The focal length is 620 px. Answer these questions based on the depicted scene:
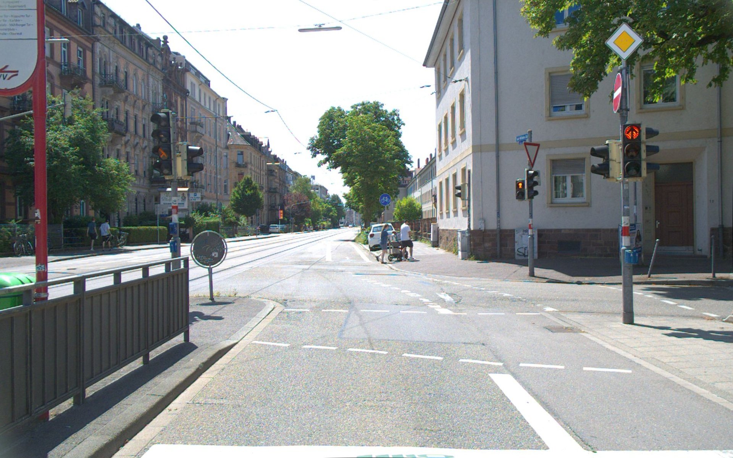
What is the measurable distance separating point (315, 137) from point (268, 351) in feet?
180

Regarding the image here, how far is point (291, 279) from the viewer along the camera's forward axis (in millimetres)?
17291

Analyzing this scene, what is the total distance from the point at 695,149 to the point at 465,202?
886 cm

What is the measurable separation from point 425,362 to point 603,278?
11.4m

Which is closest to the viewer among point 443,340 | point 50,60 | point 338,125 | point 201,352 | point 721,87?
point 50,60

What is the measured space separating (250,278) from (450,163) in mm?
14463

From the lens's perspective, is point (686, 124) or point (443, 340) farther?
point (686, 124)

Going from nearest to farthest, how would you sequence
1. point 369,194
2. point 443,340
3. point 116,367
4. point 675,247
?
1. point 116,367
2. point 443,340
3. point 675,247
4. point 369,194

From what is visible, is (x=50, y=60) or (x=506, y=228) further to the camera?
(x=506, y=228)

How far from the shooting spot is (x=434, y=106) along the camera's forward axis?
35.2 meters

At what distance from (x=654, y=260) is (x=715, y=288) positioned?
5828 millimetres

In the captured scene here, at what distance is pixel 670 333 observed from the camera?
8.79 metres

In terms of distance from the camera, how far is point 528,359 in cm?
725

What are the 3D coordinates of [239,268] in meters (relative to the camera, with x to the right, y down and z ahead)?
(-4.68, 1.45, 21.67)

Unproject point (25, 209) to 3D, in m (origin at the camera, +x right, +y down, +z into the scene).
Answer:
(-22.58, -0.98, 40.08)

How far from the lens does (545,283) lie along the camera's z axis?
1649cm

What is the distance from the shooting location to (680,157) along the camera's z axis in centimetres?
2100

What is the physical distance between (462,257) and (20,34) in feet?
67.5

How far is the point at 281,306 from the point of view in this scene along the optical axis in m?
11.4

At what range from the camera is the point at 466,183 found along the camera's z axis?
23533mm

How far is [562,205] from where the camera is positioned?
22211 mm

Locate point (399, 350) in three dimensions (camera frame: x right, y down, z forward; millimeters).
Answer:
(333, 1484, 7672)
